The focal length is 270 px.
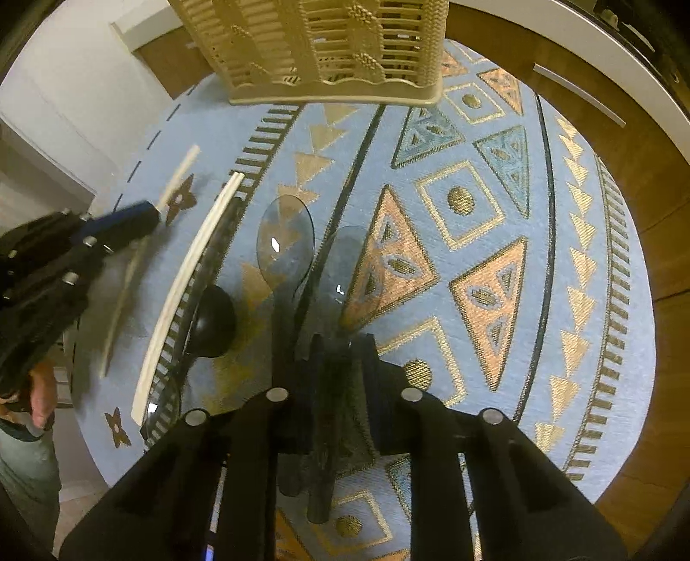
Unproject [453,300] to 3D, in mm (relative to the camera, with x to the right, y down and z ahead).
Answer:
(56, 10, 129)

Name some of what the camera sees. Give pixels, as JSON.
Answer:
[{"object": "clear plastic spoon", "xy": [349, 263]}]

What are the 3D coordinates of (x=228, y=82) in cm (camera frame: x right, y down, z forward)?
(-9.8, -17.0, 16.3)

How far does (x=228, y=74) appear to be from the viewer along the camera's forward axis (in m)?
0.154

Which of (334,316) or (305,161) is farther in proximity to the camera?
(305,161)

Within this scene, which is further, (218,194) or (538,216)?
(218,194)

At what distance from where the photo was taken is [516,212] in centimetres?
13.4

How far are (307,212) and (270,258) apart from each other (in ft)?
0.112

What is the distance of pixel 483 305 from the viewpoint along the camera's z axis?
0.126 metres

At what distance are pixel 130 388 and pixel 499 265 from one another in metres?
0.265

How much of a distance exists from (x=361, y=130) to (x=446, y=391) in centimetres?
16.8

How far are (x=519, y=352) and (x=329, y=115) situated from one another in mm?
199

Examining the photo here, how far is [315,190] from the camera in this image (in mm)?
154

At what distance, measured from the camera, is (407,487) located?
0.108 meters

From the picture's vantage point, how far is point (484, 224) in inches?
5.31

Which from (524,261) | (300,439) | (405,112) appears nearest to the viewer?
(300,439)

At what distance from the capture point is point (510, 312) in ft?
0.402

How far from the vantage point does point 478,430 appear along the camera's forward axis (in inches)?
2.46
